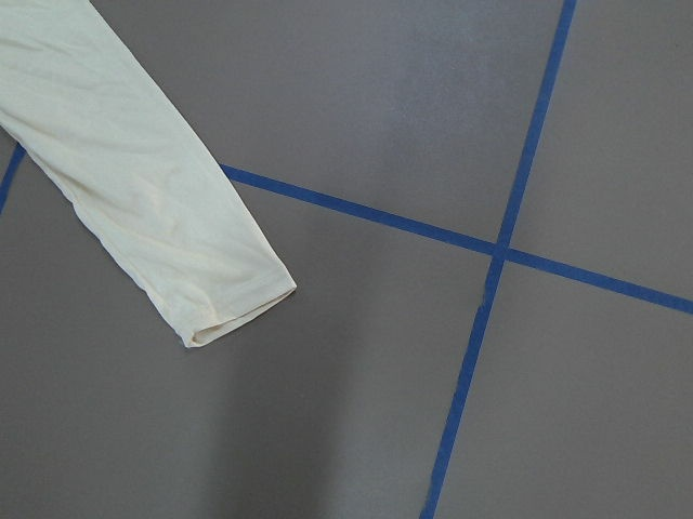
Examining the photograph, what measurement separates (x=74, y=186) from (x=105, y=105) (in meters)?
0.073

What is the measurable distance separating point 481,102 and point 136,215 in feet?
0.961

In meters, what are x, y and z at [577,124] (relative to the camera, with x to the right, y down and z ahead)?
(0.184, -0.106, 0.400)

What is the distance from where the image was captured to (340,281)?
1.293 ft

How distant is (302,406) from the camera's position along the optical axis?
0.384 metres

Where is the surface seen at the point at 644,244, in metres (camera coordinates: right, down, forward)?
(0.230, -0.010, 0.387)

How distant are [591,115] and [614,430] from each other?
0.245m

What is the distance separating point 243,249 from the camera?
39.7 cm

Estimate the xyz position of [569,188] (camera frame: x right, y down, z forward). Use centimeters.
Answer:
(17.4, -5.5, 39.4)

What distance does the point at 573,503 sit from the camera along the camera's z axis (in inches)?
14.52

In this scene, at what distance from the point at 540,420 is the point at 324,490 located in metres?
0.171

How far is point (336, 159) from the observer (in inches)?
15.94

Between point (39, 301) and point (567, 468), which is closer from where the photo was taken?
point (567, 468)

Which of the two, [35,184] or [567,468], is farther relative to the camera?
[35,184]

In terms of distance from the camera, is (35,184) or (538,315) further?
(35,184)

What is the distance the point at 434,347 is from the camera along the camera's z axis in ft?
1.263

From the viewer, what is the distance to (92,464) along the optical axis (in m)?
0.384

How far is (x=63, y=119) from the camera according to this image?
418 millimetres

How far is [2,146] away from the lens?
41.8 cm

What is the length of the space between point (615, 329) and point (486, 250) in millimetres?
113

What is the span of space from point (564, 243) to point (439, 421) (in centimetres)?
16.8
